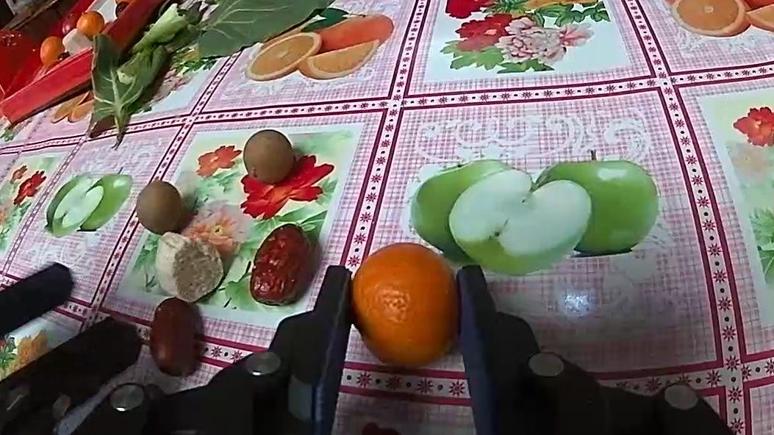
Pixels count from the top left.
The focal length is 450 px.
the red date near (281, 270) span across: 2.0 cm
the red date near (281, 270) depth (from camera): 14.3 cm
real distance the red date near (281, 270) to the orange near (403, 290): 5.6 cm
